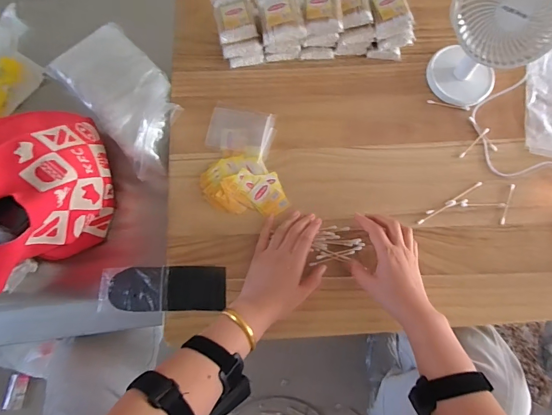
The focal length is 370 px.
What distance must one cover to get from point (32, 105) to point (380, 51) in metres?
0.639

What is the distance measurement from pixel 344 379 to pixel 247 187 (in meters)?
0.695

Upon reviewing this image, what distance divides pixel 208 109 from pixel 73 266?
1.200 ft

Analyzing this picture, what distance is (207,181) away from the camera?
0.587 metres

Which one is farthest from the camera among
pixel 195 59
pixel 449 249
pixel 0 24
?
pixel 0 24

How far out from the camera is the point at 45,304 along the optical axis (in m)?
0.685

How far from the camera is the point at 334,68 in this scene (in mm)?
632

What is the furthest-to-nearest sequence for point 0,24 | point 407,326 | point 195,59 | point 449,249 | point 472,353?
point 0,24 → point 195,59 → point 449,249 → point 472,353 → point 407,326

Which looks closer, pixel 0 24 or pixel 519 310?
pixel 519 310

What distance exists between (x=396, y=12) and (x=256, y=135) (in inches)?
11.52

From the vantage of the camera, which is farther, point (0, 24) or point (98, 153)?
point (0, 24)

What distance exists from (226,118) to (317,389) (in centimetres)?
79.6

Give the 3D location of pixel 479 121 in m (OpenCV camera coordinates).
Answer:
(0.351, -0.147, 0.600)

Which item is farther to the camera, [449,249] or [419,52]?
[419,52]

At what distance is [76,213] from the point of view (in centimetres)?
57.4

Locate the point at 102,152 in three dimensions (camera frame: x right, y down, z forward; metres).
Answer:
(-0.279, -0.090, 0.628)

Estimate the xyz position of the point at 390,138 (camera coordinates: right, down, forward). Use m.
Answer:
(0.196, -0.117, 0.603)

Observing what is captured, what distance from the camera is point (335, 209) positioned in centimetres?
58.4

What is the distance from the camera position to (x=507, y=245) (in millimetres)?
553

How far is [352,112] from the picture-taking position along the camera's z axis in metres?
0.615

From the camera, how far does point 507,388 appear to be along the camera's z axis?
18.11 inches

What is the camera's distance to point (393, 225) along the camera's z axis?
1.679 ft

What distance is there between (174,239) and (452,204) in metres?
0.440
